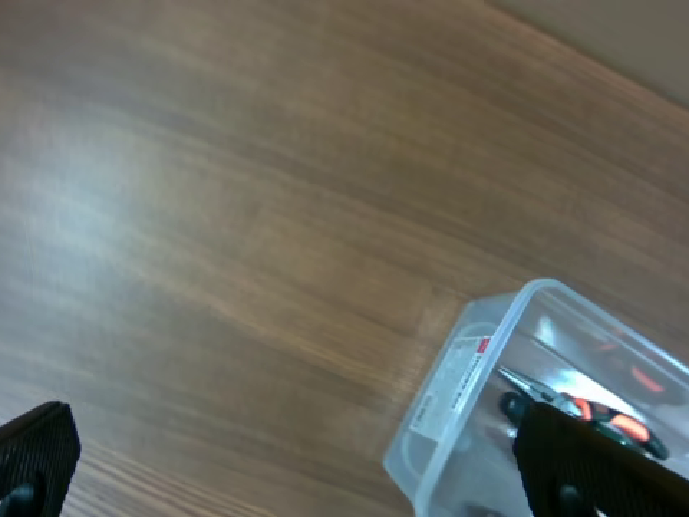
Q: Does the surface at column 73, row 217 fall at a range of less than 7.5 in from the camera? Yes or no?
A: no
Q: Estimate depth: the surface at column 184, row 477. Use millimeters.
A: 339 mm
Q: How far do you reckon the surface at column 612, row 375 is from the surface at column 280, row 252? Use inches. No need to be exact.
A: 13 in
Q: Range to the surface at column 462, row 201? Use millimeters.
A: 430 mm
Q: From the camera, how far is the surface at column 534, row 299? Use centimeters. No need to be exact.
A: 43 cm
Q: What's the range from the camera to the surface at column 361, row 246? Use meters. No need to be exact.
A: 0.40 m
